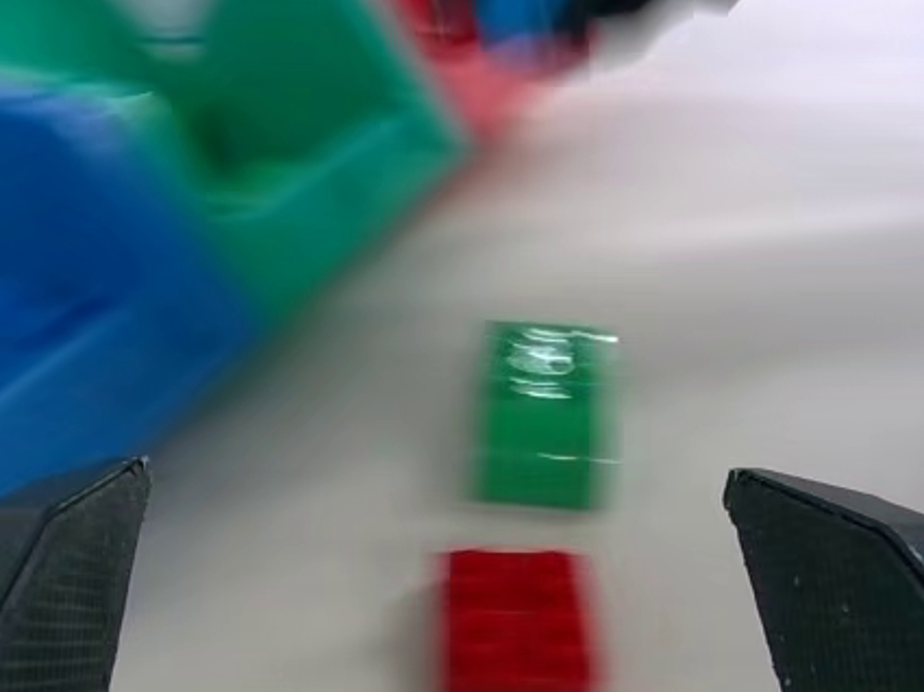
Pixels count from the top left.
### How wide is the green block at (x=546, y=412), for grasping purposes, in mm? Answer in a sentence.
To fit around the green block at (x=546, y=412), the fingers should spread 32 mm.

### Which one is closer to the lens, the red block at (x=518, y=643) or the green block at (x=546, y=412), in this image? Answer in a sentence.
For the red block at (x=518, y=643) versus the green block at (x=546, y=412), closer to the camera is the red block.

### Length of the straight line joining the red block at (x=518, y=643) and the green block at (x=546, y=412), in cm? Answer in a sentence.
Measured point to point, the red block at (x=518, y=643) and the green block at (x=546, y=412) are 6.6 cm apart.

